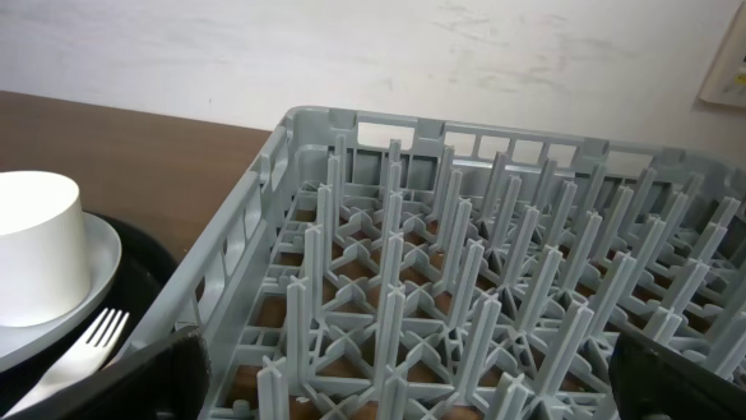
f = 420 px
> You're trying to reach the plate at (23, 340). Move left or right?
left
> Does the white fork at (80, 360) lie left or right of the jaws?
left
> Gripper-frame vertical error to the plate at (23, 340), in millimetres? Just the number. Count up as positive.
-99
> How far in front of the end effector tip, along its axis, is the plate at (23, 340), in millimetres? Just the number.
105
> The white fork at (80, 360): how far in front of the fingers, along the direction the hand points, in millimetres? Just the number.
112
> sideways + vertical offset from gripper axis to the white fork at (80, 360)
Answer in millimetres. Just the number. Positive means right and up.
[-197, -122]
